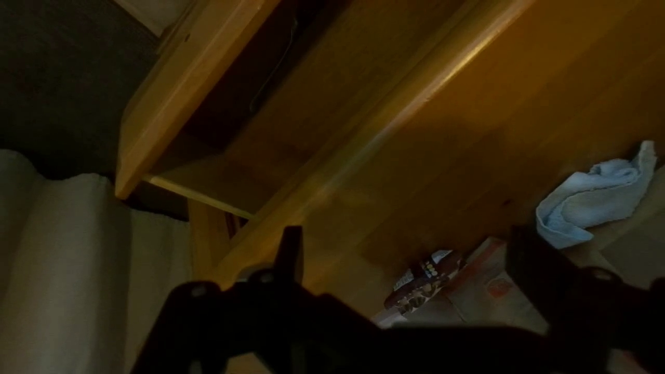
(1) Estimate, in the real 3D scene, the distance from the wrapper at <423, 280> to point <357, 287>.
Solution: roughly 7.7 centimetres
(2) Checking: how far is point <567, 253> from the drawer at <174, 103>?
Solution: roughly 51.2 centimetres
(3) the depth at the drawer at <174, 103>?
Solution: roughly 37.3 centimetres
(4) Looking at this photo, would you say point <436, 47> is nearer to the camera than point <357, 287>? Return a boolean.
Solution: true
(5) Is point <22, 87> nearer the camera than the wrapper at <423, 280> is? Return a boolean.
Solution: false
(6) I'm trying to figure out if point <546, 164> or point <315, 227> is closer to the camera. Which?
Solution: point <315, 227>
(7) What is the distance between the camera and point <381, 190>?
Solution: roughly 34.5 centimetres
